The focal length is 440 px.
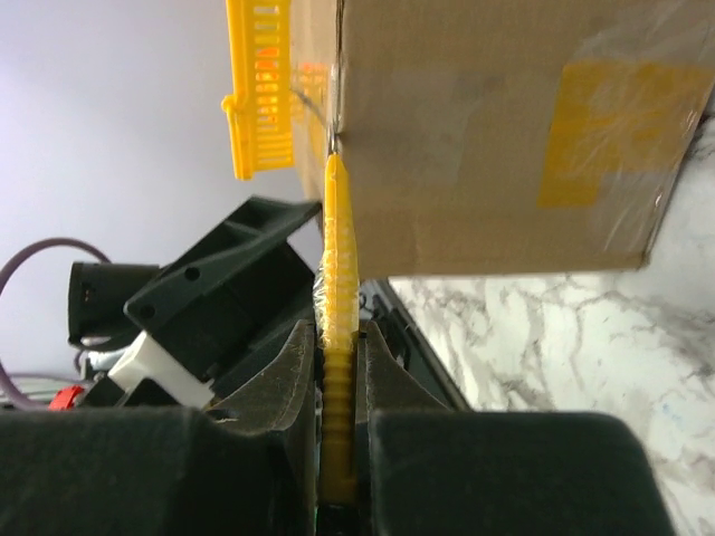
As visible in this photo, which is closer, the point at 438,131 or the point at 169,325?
the point at 438,131

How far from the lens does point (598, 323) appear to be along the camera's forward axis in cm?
28.2

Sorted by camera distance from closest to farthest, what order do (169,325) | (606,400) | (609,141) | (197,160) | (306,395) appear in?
(306,395), (609,141), (169,325), (606,400), (197,160)

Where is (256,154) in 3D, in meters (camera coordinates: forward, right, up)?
(0.592, -0.141, 0.157)

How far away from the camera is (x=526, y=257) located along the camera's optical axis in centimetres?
22.4

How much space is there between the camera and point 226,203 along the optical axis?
88.8cm

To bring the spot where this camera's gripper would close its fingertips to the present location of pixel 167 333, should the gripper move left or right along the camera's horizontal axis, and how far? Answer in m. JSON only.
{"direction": "left", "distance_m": 0.107}

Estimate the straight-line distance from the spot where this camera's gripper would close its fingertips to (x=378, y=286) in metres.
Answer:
0.657

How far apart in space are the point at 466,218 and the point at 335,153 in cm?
7.3

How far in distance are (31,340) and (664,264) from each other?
111.2 centimetres

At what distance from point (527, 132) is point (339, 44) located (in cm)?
8.8

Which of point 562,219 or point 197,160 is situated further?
point 197,160

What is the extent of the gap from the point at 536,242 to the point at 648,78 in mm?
84

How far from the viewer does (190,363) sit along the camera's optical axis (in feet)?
0.856

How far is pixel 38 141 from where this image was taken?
778mm

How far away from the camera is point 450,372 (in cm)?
51.3

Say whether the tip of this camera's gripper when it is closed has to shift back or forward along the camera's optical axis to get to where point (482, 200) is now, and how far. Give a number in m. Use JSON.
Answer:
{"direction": "forward", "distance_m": 0.051}

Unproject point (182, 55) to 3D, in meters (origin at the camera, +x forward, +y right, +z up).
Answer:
(0.767, -0.314, 0.380)

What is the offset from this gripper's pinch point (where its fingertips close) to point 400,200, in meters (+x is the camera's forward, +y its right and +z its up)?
(0.045, 0.024, 0.050)

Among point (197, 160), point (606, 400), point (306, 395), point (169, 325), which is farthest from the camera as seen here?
point (197, 160)

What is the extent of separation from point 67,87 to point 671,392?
934mm

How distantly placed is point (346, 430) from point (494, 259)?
145mm

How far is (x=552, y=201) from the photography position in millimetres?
209

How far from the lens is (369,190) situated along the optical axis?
18.9 centimetres

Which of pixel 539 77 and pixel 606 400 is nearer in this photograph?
pixel 539 77

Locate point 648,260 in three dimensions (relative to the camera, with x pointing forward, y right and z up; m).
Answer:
(0.243, 0.161, 0.005)

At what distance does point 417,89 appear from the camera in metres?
0.172
